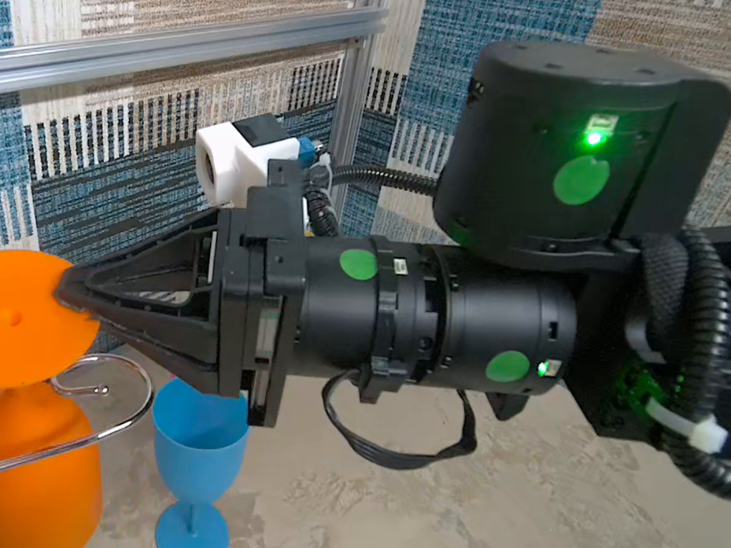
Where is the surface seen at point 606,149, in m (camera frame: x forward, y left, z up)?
(0.189, -0.066, 0.034)

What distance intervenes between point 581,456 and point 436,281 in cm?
60.4

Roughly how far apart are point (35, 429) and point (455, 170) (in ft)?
0.72

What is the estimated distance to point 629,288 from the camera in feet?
0.73

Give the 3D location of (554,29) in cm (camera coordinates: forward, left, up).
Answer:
(77.0, -21.3, 28.1)

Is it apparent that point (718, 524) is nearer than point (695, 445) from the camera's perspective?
No

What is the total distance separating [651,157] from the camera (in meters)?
0.20

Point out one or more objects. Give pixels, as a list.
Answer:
- orange wine glass (30,477)
- blue glass (196,454)

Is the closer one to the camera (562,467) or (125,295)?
(125,295)

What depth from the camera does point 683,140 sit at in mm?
199

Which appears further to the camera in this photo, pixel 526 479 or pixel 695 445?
pixel 526 479

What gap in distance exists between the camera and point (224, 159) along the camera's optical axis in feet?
0.86

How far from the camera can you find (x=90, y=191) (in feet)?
1.89

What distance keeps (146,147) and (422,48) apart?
1.463 feet

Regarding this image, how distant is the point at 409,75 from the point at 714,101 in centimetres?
73.1

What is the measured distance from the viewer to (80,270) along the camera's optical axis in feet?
0.69

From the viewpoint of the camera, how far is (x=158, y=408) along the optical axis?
41.5 centimetres

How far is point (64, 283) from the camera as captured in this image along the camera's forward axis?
0.20 meters
